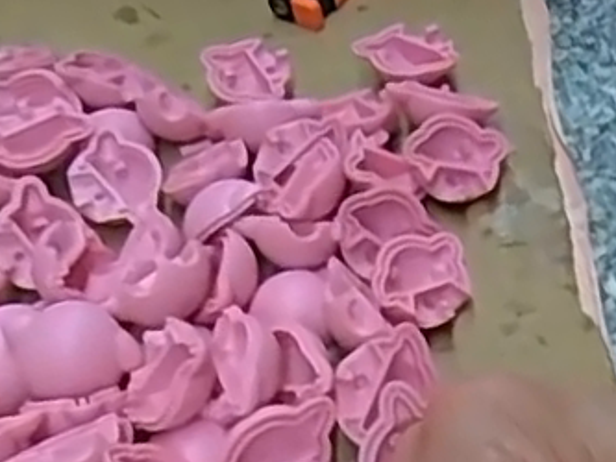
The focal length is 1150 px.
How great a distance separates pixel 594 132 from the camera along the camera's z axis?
385 mm

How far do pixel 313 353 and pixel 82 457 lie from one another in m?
0.064

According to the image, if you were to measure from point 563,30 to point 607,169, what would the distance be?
7.3cm

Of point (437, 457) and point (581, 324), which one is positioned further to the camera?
point (581, 324)

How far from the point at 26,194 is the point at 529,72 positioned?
6.93 inches

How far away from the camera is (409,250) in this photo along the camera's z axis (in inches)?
13.43

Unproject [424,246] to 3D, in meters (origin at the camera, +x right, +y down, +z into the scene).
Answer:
(0.035, 0.005, 0.344)

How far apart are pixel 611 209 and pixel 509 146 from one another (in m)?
0.041

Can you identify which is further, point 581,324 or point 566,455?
point 581,324

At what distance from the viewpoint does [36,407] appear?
0.319 metres

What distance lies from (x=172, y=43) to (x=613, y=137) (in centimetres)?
17.7

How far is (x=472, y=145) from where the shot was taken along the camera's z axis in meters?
0.372

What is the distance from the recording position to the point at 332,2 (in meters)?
0.441

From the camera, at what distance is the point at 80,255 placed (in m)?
0.364

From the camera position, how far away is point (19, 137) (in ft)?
1.299

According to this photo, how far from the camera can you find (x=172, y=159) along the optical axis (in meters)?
0.408

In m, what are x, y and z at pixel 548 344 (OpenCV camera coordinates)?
(0.069, 0.033, 0.329)

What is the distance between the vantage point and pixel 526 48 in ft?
1.367

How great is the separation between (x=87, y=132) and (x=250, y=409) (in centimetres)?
13.1

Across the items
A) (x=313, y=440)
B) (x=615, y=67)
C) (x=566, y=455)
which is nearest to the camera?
(x=566, y=455)

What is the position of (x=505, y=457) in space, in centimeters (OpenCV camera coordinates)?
(3.5, 4.1, 20.6)

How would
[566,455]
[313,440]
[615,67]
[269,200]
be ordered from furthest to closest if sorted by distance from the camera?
[615,67], [269,200], [313,440], [566,455]
